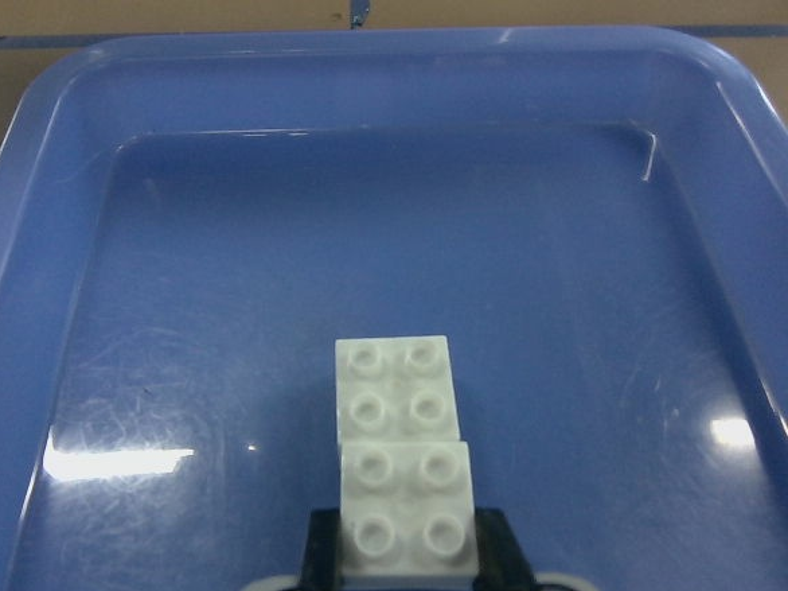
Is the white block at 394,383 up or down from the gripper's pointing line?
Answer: Go up.
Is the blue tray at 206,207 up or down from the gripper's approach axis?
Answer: Move the gripper up.
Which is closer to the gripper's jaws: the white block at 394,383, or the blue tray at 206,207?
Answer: It's the white block.
